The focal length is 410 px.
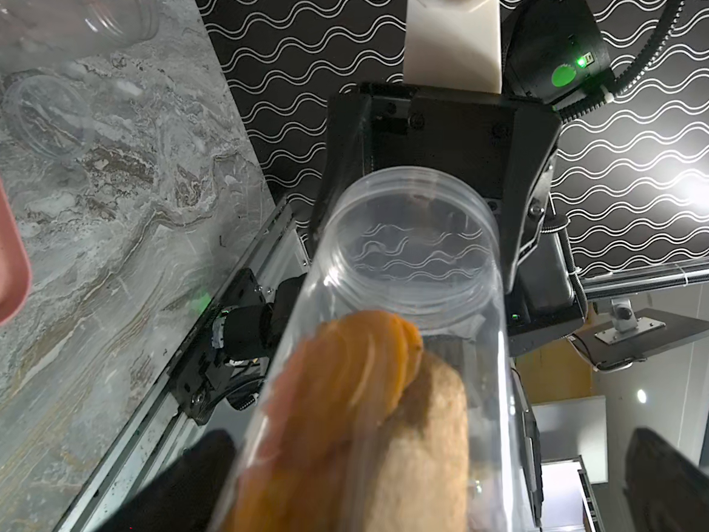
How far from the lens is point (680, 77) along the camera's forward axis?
0.531 metres

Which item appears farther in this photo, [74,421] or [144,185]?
[144,185]

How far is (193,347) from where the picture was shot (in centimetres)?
51.9

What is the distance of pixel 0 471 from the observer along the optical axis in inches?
13.45

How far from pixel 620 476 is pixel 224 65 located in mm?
747

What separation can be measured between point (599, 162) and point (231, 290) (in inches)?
24.17

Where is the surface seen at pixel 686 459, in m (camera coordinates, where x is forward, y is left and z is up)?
(0.072, -0.064, -0.036)

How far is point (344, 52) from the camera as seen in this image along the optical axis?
0.632 m

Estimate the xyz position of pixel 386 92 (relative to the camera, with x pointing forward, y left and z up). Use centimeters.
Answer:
(16.4, -1.4, 6.8)

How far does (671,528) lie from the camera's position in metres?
0.063

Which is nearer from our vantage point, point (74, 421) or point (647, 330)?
point (74, 421)

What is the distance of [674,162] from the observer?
0.600 meters

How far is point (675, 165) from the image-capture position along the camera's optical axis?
0.602m

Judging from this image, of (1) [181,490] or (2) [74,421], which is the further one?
(2) [74,421]

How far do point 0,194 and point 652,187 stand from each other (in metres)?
0.830

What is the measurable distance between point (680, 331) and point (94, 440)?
83.3 centimetres

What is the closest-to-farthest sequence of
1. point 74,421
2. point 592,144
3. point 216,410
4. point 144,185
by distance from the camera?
point 74,421
point 144,185
point 216,410
point 592,144

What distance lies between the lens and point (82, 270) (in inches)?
16.05

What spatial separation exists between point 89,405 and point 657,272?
2.834ft

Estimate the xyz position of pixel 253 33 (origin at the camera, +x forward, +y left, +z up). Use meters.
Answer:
(0.645, 0.152, 0.341)

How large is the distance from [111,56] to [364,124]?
16.41 inches

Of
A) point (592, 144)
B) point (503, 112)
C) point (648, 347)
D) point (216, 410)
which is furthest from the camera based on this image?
point (648, 347)

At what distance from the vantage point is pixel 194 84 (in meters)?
0.581
